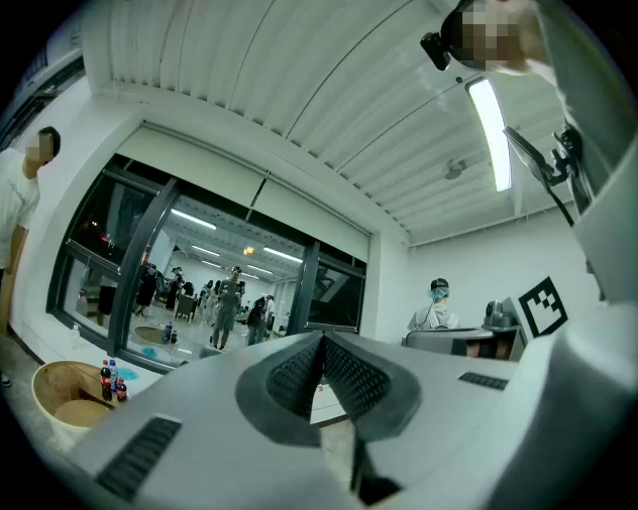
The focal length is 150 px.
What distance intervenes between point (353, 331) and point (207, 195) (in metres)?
2.415

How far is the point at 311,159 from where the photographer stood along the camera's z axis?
5.154ft

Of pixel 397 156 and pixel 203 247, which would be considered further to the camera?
pixel 203 247

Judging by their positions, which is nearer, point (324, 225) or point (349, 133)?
point (349, 133)

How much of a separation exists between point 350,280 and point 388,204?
4.090 ft

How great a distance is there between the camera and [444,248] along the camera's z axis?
84.23 inches

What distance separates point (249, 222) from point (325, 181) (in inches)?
38.94

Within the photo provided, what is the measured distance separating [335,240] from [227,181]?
1.376 meters

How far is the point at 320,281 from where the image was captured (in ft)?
5.790

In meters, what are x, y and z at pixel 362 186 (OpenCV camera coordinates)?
(0.581, -0.905, 1.879)

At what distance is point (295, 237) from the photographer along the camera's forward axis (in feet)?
6.324

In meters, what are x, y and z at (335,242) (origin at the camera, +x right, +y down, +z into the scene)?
(0.209, -0.159, 1.894)

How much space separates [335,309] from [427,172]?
1977mm

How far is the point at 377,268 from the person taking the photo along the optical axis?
6.672 ft

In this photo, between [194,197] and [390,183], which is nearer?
[194,197]

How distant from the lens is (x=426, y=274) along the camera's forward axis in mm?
2280

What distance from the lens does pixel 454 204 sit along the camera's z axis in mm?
1660

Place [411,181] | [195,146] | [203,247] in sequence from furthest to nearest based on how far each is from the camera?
[203,247] → [411,181] → [195,146]

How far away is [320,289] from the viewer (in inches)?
68.55

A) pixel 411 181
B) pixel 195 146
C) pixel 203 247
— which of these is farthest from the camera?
pixel 203 247

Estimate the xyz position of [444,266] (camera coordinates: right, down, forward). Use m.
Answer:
(2.037, 0.182, 2.056)

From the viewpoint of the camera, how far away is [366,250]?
222.3cm

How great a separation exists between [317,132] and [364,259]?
5.601 feet
